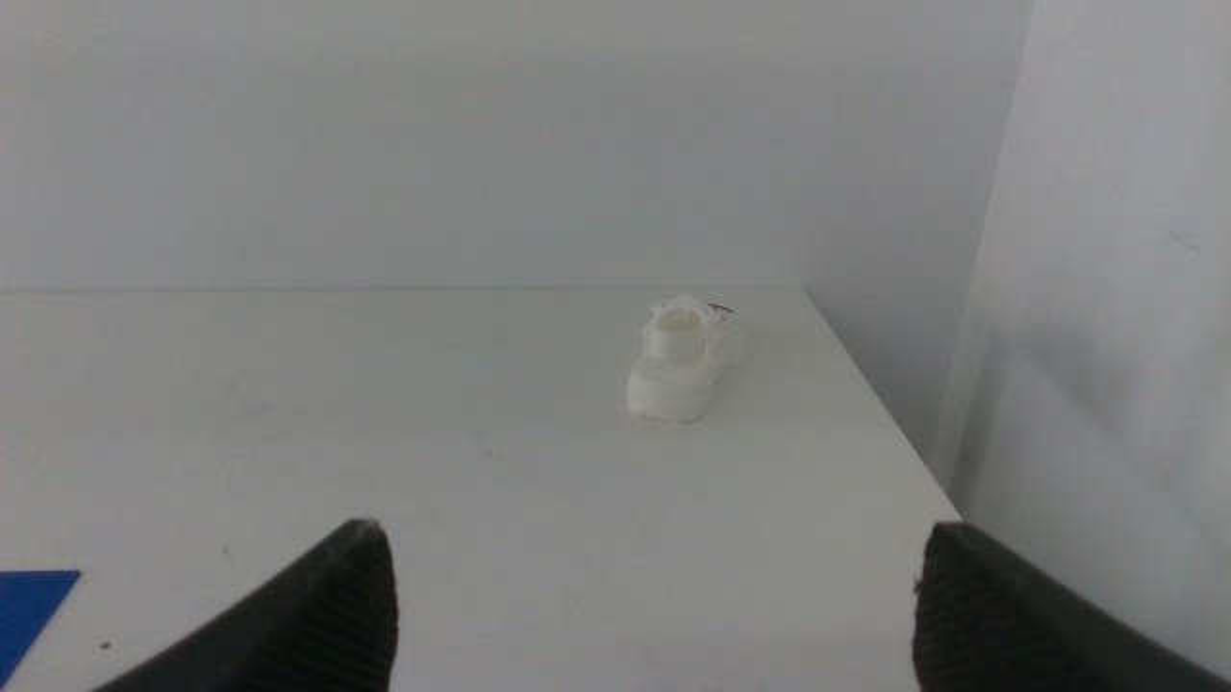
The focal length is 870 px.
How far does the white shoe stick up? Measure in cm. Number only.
4.6
